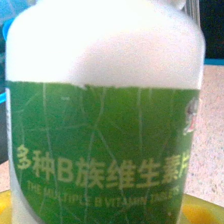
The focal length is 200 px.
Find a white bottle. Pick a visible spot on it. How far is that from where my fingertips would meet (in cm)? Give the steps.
Where the fingertips would meet: at (91, 195), depth ≈ 9.3 cm
White bottle: at (103, 127), depth ≈ 4.4 cm
Ahead = object depth - fingertip depth = 4.4 - 9.3 = -4.9 cm
Right of the fingertips ≈ 0.2 cm
Down from the fingertips ≈ -3.3 cm
Total distance = √(ahead² + right² + down²) = √((-4.9)² + 0.2² + (-3.3)²) = 5.9 cm
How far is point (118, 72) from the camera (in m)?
0.04
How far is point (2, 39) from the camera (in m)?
0.44
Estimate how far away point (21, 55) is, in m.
0.05
